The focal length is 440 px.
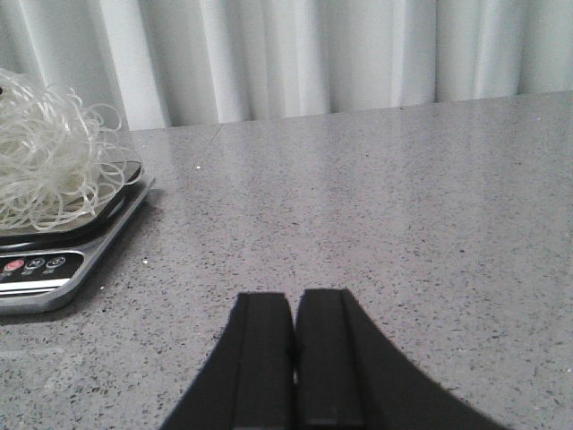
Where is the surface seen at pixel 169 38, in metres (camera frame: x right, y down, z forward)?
(-0.172, -0.250, 0.671)

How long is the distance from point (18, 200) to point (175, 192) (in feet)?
0.470

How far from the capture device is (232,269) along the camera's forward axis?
12.17 inches

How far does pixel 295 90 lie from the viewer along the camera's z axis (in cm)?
68.7

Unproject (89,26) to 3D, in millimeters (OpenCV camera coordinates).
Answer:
(-294, -271, 676)

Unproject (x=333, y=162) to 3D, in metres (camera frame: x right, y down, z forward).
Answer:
(0.055, -0.046, 0.486)

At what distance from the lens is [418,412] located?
0.210ft

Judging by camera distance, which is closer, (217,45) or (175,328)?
(175,328)

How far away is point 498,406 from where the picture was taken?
0.625 feet

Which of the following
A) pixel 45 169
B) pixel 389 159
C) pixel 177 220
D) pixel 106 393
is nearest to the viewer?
pixel 106 393

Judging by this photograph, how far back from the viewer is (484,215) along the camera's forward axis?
1.125 feet

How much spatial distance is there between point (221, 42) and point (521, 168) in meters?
0.443

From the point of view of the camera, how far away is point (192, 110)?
71.5cm

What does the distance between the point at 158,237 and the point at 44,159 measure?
10.6cm

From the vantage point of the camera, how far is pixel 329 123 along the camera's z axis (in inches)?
25.06

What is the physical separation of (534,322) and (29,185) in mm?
351

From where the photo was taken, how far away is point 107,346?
9.86 inches

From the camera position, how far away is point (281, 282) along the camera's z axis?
28.9 cm

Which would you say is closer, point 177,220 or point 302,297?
point 302,297

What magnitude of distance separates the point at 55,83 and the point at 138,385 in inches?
24.05

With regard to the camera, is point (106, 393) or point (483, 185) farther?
point (483, 185)

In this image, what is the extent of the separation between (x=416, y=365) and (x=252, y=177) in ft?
0.962

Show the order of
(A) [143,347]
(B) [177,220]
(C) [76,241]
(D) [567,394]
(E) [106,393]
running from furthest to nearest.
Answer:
(B) [177,220] → (C) [76,241] → (A) [143,347] → (E) [106,393] → (D) [567,394]
